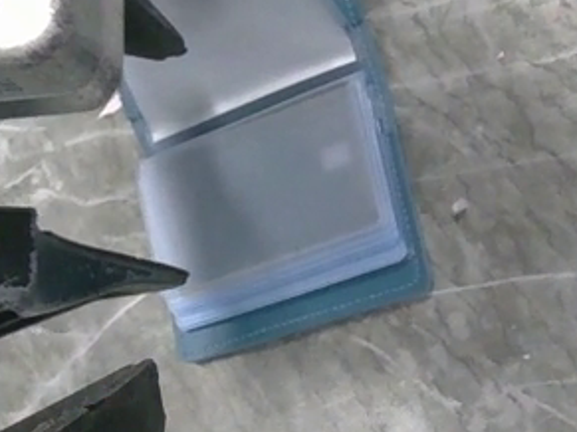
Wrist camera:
i need the depth for the surface at 375,151
[A] 93 centimetres
[B] 43 centimetres
[C] 63 centimetres
[D] 30 centimetres
Answer: [D] 30 centimetres
Does the surface at 514,427 lie beyond 10 centimetres of the camera?
[A] Yes
[B] No
Answer: [A] Yes
How far is the surface at 506,246 from me, looking through this camera?
[A] 49 centimetres
[B] 85 centimetres
[C] 28 centimetres
Answer: [C] 28 centimetres
How far is the surface at 514,427 away from the surface at 524,129?
[A] 4 centimetres
[B] 2 centimetres
[C] 6 centimetres
[D] 10 centimetres
Answer: [D] 10 centimetres
If you stretched a string from the surface at 232,171 straight to the surface at 506,246, how long would it be?
[A] 6 centimetres
[B] 10 centimetres
Answer: [B] 10 centimetres
how far apart the surface at 375,151 and the surface at 570,226
[A] 4 centimetres
[B] 2 centimetres
[C] 13 centimetres
[D] 7 centimetres
Answer: [D] 7 centimetres
How far does the camera sit from the surface at 474,250?
[A] 48 centimetres
[B] 28 centimetres
Answer: [B] 28 centimetres
The surface at 524,129 — depth?
[A] 14 centimetres
[B] 28 centimetres
[C] 57 centimetres
Answer: [B] 28 centimetres
